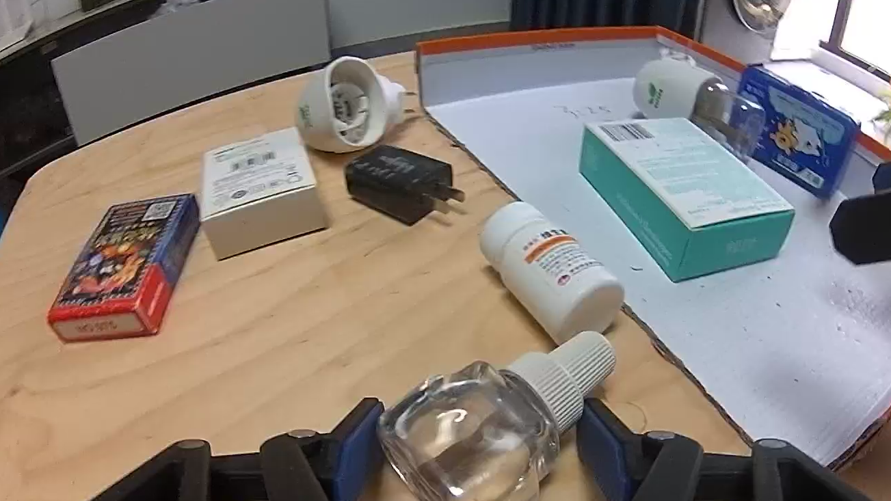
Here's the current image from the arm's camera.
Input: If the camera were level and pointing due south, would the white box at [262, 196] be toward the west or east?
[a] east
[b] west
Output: [a]
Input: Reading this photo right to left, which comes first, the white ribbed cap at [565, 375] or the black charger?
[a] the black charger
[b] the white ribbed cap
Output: [b]
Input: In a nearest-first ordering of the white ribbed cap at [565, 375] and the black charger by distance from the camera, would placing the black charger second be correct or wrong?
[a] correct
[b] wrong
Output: [a]
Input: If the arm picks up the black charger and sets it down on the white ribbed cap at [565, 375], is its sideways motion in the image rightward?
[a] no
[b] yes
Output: [b]
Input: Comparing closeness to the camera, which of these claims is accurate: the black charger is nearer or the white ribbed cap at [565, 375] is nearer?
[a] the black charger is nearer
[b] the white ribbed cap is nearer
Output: [b]
